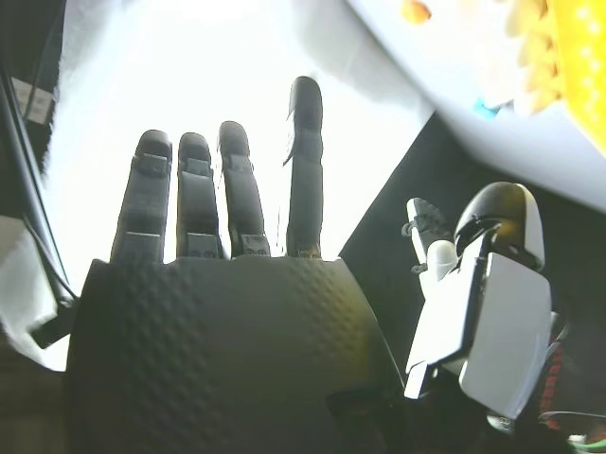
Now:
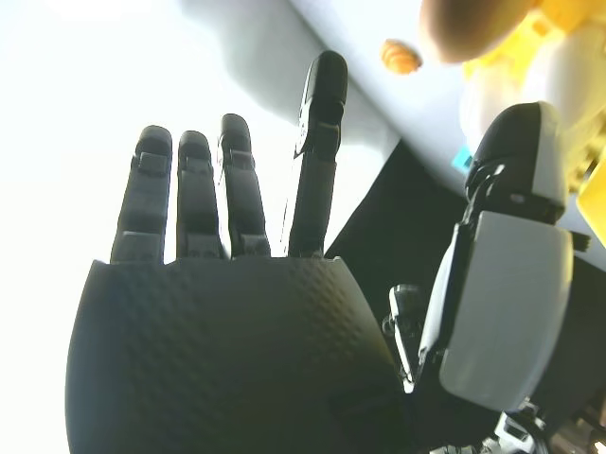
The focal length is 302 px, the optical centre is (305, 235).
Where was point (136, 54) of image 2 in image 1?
[235, 21]
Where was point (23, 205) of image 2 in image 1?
[154, 122]
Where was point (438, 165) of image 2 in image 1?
[470, 133]
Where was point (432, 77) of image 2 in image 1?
[443, 26]
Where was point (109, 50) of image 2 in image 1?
[218, 18]
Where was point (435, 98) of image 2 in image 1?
[449, 48]
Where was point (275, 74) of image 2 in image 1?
[326, 41]
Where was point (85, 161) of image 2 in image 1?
[196, 93]
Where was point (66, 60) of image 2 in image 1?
[193, 23]
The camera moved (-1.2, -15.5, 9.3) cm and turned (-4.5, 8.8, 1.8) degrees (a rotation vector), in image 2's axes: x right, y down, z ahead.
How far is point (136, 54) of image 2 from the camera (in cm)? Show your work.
Same point in image 1: (235, 21)
Lens distortion: too large to triangulate
Depth ~ 26.4 cm
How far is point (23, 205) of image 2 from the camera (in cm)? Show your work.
Same point in image 1: (154, 122)
Lens distortion: too large to triangulate
Depth ~ 27.2 cm
